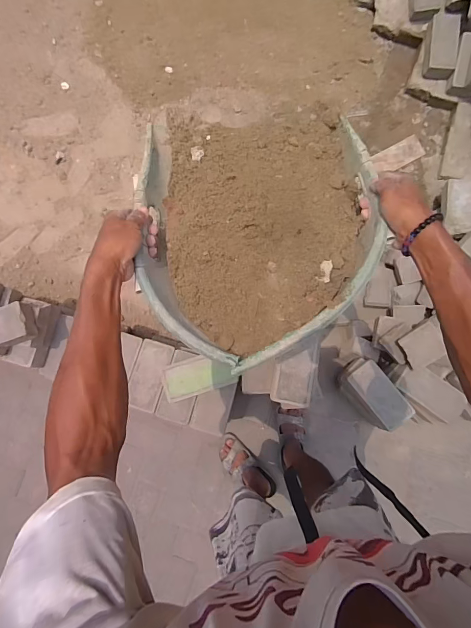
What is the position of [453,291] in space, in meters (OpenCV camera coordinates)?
(0.252, -0.026, 0.410)

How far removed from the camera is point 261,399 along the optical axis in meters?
1.282

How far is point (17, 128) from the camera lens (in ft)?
4.931

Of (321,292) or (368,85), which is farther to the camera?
(368,85)

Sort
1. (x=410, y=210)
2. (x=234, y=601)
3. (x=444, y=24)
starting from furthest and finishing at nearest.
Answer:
(x=444, y=24), (x=410, y=210), (x=234, y=601)

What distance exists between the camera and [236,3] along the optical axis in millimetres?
1432

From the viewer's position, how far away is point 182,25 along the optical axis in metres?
1.461

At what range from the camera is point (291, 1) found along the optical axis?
140.1 centimetres

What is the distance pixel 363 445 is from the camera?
1.266 m

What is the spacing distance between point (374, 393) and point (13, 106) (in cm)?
181.7

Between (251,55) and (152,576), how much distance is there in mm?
2000

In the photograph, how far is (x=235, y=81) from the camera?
146.9 cm

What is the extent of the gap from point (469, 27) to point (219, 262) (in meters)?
1.533

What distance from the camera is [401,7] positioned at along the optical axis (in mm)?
1359

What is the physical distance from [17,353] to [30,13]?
1.461 metres

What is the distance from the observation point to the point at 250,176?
49.4 cm

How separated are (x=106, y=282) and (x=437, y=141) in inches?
60.10

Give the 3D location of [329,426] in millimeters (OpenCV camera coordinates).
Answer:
(339, 407, 1284)

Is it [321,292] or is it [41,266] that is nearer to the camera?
[321,292]

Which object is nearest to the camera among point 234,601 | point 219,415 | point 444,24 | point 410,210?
point 234,601

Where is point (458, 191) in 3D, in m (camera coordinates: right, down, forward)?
(0.777, -0.425, 1.234)

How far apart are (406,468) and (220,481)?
67.1 centimetres

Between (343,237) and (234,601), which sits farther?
(343,237)
